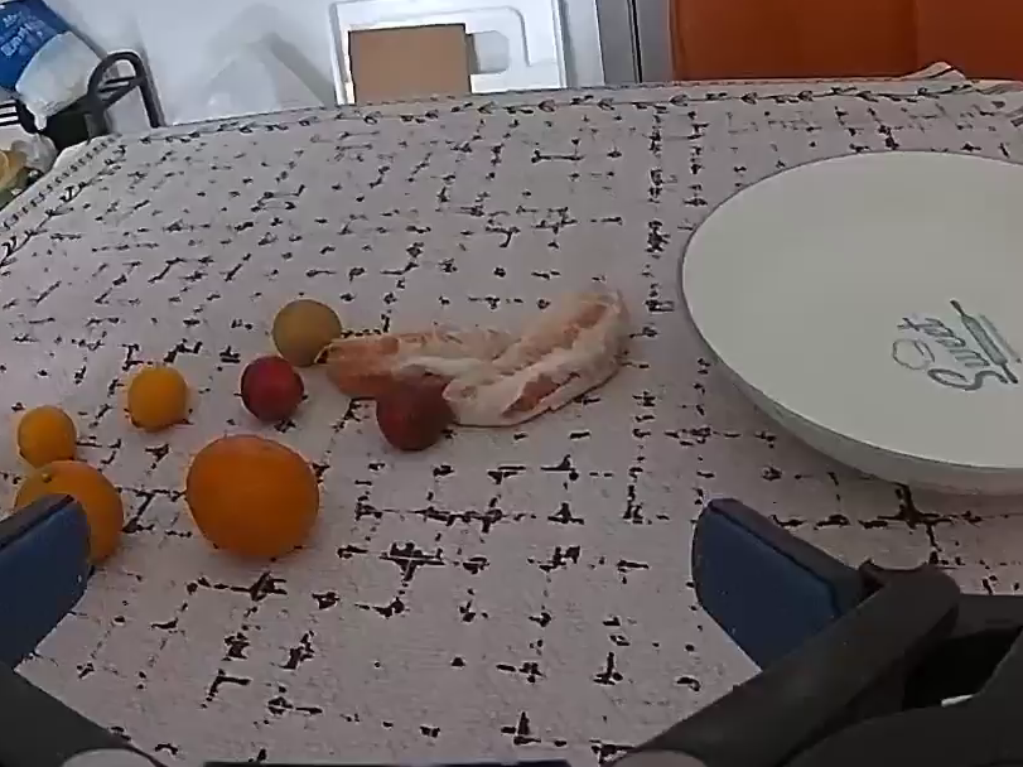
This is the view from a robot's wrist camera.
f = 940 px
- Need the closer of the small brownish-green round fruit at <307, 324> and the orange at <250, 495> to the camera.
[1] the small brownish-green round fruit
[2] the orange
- [2]
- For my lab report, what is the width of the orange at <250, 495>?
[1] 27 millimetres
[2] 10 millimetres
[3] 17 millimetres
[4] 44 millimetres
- [4]
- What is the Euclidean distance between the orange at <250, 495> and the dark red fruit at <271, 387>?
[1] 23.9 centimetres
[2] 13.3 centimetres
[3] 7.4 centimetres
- [3]
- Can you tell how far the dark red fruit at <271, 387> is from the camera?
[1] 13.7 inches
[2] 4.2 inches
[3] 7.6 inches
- [1]
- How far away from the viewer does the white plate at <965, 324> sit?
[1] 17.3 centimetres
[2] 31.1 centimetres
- [2]
